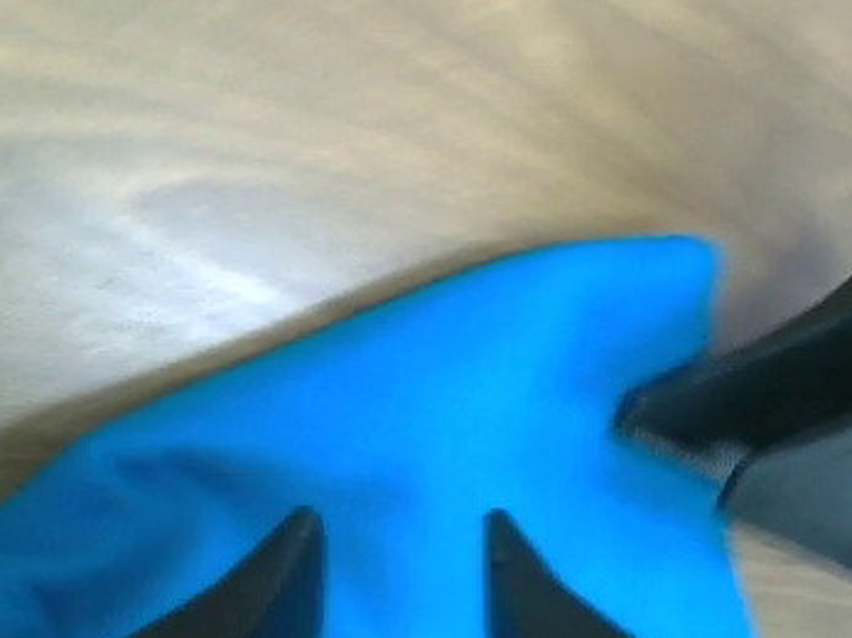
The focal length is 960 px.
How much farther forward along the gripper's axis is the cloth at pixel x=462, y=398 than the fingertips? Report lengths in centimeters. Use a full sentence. Ignoring sideways offset, the cloth is ahead of the fingertips along the tool axis by 4.8 cm.
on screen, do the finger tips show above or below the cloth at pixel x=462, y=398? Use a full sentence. In the picture, the finger tips are below the cloth at pixel x=462, y=398.
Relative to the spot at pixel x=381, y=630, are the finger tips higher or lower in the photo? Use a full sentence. The finger tips are higher in the photo.
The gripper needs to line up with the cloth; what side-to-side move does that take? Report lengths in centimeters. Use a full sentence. The side-to-side move that centers the gripper on the cloth is 1.1 cm to the right.
